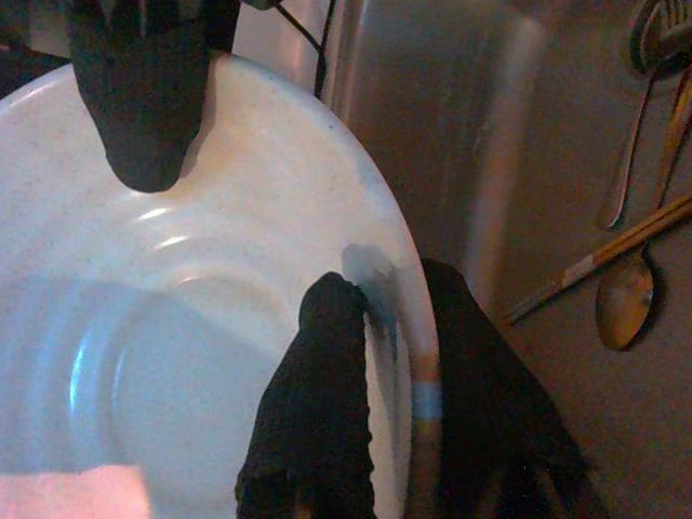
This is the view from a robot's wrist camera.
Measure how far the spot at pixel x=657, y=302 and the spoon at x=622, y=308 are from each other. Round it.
1 in
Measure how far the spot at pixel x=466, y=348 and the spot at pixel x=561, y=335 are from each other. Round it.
13 in
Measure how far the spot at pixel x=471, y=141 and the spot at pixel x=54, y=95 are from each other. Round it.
15 in
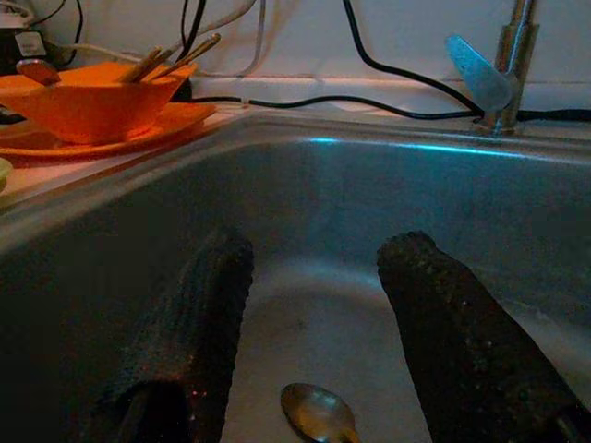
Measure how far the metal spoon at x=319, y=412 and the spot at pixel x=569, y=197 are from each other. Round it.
10 in
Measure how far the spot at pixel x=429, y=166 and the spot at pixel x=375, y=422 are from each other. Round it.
9 in
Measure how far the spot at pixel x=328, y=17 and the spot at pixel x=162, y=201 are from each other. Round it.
11 in
